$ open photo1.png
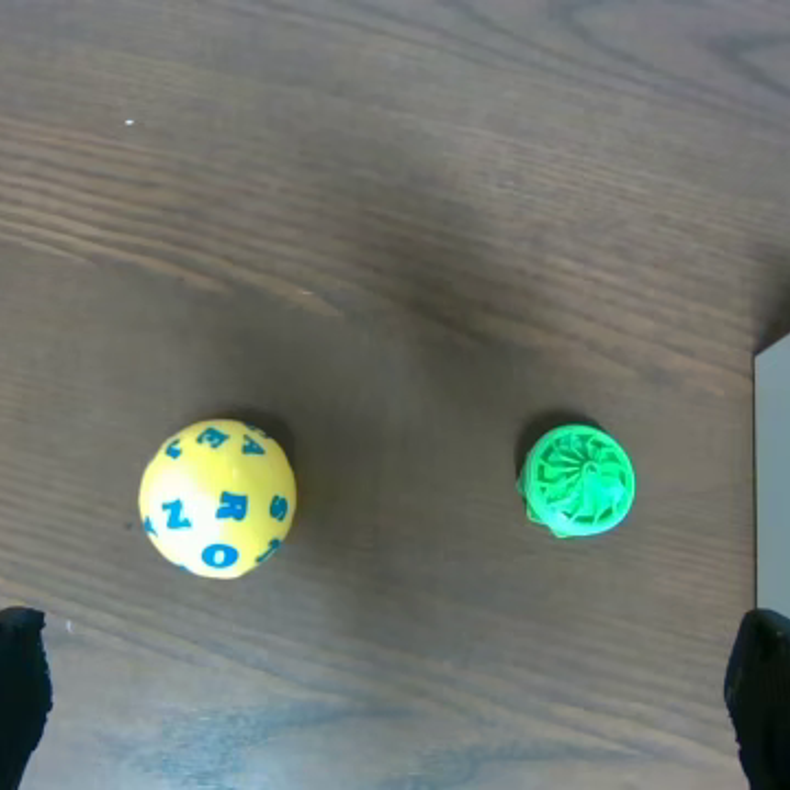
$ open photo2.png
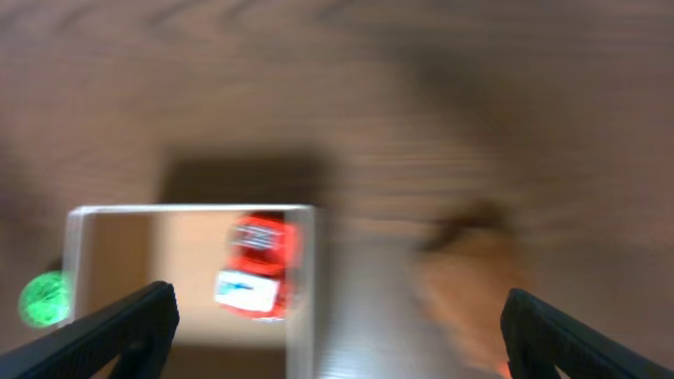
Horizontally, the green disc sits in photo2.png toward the left.
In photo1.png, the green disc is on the right.
